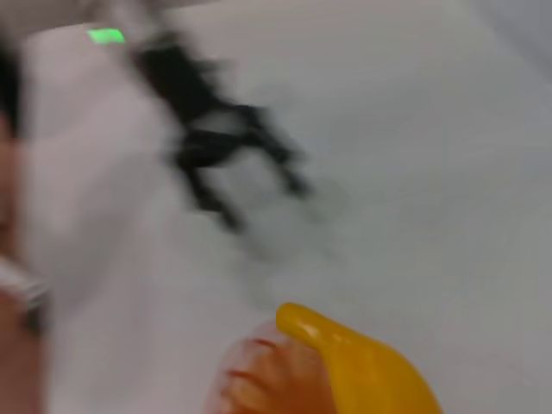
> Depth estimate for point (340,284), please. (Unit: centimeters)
43.3 cm.
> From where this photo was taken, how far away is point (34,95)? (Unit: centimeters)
62.7 cm.
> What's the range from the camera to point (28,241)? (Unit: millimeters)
478 mm.
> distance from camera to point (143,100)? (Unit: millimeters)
612 mm.
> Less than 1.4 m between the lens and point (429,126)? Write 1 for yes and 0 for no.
1
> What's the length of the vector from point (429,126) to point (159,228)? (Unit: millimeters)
301 mm.
